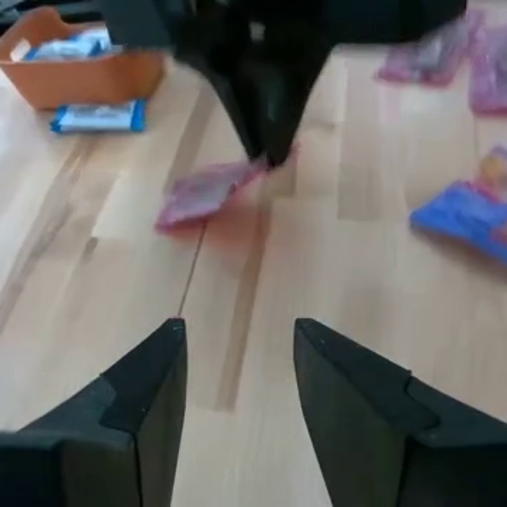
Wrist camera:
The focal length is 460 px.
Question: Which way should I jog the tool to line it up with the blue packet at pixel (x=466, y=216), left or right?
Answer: Right

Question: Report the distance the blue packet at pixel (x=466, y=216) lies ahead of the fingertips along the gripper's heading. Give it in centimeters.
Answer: 16.5 cm

